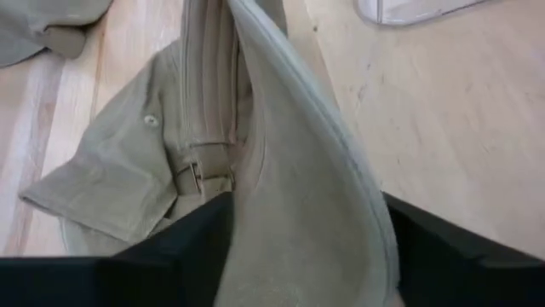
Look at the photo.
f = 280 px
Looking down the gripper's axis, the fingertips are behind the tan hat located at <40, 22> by 7.2 inches.
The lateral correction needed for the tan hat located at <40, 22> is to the left.
